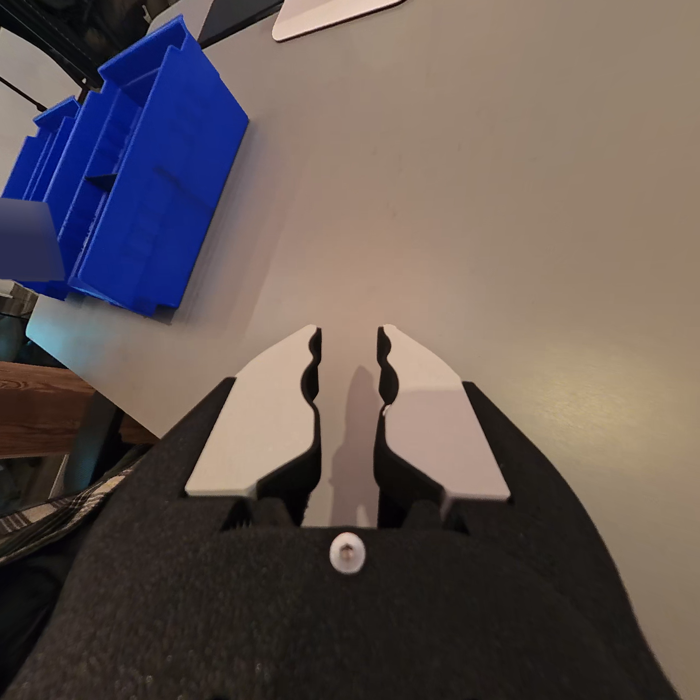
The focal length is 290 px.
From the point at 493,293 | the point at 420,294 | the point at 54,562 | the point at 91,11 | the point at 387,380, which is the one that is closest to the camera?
the point at 387,380

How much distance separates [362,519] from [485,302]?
0.557 feet

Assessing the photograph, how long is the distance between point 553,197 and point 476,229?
0.048m

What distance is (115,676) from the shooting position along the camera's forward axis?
0.037m

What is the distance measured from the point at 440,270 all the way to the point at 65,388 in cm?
91.2

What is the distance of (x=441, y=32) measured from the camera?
0.860ft

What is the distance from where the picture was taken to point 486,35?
0.785 feet

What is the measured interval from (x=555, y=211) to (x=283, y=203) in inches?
9.81

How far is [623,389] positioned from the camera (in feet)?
0.501

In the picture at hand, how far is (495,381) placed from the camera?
0.182 metres

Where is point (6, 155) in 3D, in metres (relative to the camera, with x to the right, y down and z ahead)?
(-3.956, -2.239, 3.381)

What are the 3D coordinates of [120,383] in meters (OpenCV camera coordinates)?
(-0.306, 0.045, 0.392)

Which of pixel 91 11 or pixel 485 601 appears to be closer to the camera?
pixel 485 601

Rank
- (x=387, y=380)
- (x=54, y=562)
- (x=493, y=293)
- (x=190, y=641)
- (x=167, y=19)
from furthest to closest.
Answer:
(x=167, y=19) → (x=54, y=562) → (x=493, y=293) → (x=387, y=380) → (x=190, y=641)

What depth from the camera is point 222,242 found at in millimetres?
352

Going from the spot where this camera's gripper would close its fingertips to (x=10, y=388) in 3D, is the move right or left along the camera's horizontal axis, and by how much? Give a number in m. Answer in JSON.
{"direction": "left", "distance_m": 0.727}

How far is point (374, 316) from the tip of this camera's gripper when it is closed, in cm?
9.3

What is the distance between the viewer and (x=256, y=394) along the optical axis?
0.087 m

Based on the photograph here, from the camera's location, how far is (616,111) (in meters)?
0.182

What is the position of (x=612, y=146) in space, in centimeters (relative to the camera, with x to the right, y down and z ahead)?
(16.0, -12.5, 18.0)

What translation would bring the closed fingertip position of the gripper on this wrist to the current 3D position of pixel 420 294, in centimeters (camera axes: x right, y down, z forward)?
(5.2, -3.2, 7.5)

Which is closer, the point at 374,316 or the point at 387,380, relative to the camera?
the point at 387,380

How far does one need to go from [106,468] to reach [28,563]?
274mm

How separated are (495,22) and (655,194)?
7.88 inches

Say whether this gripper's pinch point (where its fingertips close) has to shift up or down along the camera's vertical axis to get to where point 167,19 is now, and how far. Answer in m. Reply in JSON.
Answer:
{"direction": "up", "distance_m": 0.689}

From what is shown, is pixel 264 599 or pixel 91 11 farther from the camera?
pixel 91 11

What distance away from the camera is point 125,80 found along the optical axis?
1.299 feet
